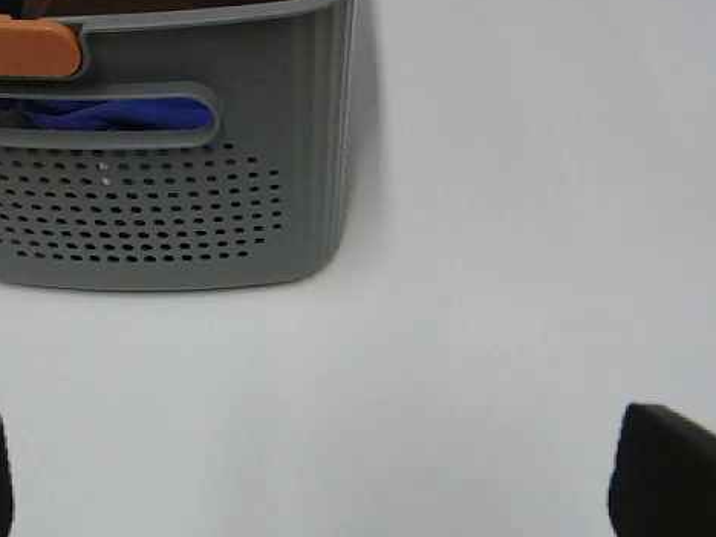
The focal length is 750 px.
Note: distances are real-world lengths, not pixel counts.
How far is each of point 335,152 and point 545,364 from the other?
165 millimetres

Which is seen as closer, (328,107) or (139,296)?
(328,107)

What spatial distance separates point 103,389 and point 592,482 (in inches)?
10.16

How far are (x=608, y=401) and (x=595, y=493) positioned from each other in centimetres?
5.4

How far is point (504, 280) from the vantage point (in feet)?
1.516

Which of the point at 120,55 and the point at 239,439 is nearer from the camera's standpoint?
the point at 120,55

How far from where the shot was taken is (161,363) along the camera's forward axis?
1.374 feet

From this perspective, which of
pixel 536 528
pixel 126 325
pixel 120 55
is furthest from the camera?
pixel 126 325

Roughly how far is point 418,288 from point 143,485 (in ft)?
0.629

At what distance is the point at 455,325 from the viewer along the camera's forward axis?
440 millimetres

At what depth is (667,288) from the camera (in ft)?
1.509

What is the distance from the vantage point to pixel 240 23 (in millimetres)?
300

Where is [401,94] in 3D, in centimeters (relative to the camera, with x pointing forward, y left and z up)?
(57.7, -3.3, 13.3)

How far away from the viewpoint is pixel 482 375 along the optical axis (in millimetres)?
419

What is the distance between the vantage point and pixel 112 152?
1.145 ft

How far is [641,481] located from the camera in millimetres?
116

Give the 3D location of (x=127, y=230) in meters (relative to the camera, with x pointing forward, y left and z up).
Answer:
(0.395, 0.122, 0.020)
